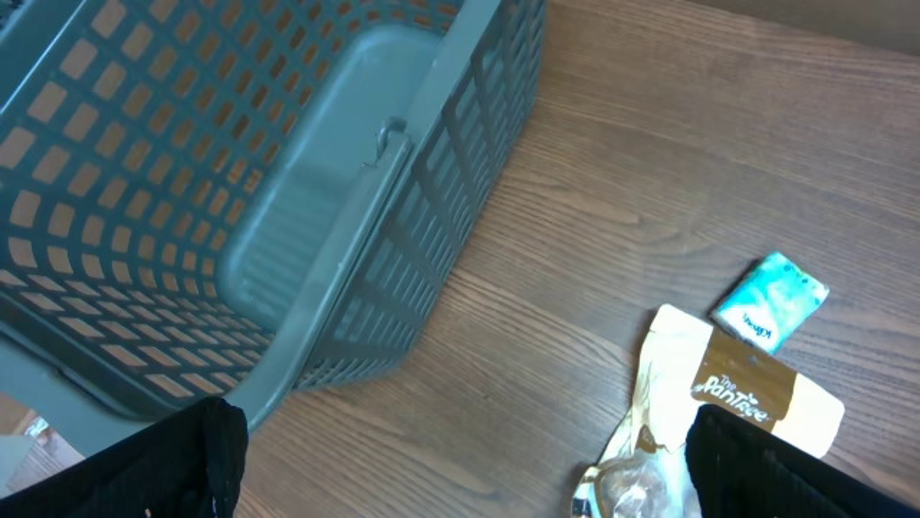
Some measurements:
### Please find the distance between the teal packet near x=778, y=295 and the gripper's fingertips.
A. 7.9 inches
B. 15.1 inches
B

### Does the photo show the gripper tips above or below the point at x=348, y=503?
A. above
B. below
A

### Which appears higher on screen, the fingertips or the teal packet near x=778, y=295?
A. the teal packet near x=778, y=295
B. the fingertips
A

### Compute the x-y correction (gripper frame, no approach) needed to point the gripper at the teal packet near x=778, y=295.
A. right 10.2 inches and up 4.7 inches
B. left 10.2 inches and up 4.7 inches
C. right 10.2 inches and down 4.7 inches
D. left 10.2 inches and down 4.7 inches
C

